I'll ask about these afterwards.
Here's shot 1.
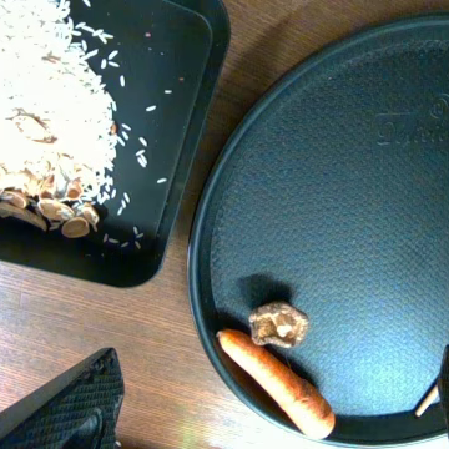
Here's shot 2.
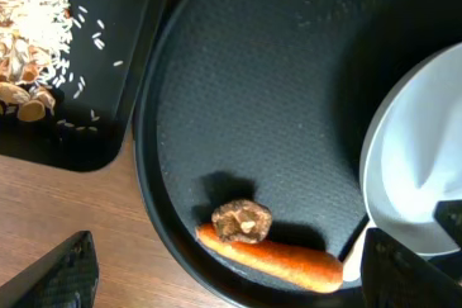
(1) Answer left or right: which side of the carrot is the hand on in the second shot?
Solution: left
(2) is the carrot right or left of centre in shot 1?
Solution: right
